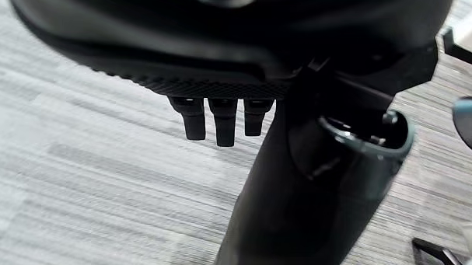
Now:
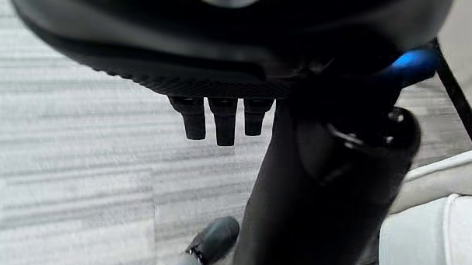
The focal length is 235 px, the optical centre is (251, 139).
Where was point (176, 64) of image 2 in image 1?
on the gripper
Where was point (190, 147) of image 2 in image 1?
hidden
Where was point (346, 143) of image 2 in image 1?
on the gripper
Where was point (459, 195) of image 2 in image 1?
out of view
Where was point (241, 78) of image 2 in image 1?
on the gripper
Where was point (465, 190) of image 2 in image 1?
out of view
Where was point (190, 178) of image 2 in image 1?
hidden
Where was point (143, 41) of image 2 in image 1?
on the gripper
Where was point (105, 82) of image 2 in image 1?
hidden
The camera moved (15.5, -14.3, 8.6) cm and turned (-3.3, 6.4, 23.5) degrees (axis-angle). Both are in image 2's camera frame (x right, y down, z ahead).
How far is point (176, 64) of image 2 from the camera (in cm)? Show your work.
In image 1: it moves with the camera, so can't triangulate
Depth ≈ 6.1 cm
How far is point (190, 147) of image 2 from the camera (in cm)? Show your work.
In image 1: hidden, so can't triangulate
Depth ≈ 58.8 cm
